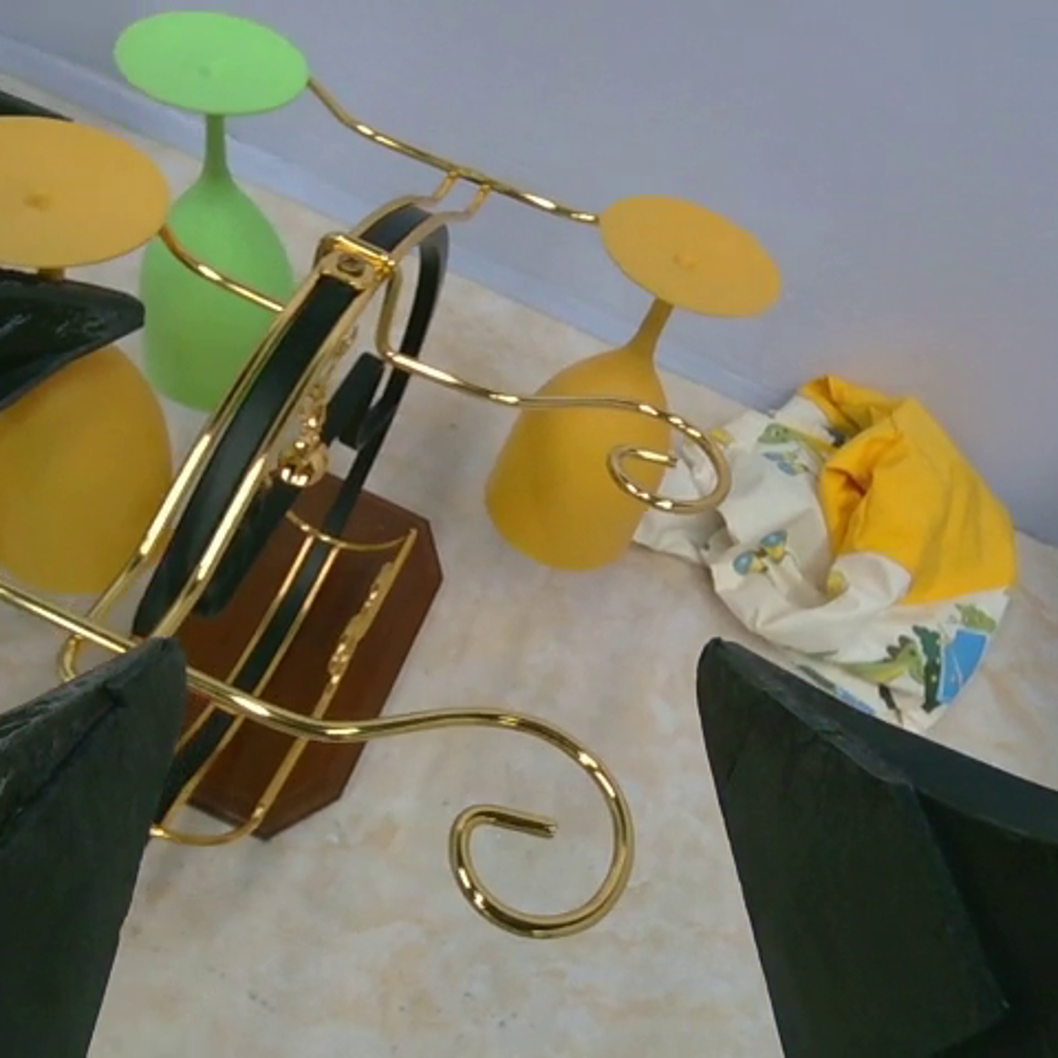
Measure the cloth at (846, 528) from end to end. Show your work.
Physical span ≈ 22.6 cm
Opposite edges: (723, 427), (989, 645)
Span in pixels = √((989 - 723)² + (645 - 427)²) = 344 px
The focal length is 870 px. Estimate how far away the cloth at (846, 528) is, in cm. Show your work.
Distance from the camera = focal length · physical span / span in pixels = 870 · 22.6 / 344 = 57.2 cm
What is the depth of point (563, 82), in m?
0.584
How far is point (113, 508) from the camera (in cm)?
33.3
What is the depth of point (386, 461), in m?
0.577
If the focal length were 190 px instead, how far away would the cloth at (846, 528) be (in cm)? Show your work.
Distance from the camera = focal length · physical span / span in pixels = 190 · 22.6 / 344 = 12.5 cm
